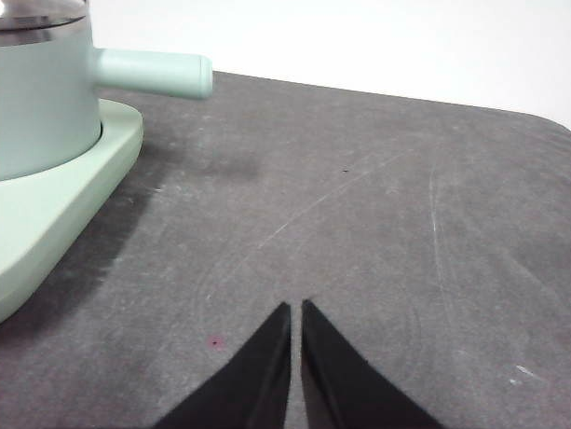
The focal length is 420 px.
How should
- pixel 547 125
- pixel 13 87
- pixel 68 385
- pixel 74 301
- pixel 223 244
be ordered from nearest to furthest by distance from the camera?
pixel 68 385, pixel 13 87, pixel 74 301, pixel 223 244, pixel 547 125

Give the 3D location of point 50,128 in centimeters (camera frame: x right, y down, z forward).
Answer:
(-14.8, -5.5, 27.1)

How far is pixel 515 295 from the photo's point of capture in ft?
1.04

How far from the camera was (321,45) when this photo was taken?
663 millimetres

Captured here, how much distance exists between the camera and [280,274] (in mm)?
305

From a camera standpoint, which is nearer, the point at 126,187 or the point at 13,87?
the point at 13,87

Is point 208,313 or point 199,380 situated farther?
point 208,313

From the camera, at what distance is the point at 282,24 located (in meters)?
0.65

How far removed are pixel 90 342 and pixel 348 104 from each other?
50.3 cm

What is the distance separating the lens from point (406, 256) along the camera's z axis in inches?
13.41

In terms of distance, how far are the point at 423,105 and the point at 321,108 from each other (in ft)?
0.61

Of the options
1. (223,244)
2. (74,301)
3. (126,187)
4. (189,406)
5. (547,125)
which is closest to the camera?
(189,406)

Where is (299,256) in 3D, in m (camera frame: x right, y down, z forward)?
(0.011, 0.032, 0.326)

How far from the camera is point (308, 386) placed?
0.10 meters

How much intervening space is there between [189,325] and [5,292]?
97 millimetres

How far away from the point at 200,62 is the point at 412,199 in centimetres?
24.0

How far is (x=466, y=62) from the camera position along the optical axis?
0.66m

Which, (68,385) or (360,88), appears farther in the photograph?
(360,88)

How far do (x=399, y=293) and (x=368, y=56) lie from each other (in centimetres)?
47.8

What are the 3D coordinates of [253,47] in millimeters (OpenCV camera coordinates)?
(-50, -266, 670)

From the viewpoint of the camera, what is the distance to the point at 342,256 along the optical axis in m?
0.33

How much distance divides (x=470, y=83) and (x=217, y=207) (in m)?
0.52

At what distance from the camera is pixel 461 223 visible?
39.3 centimetres
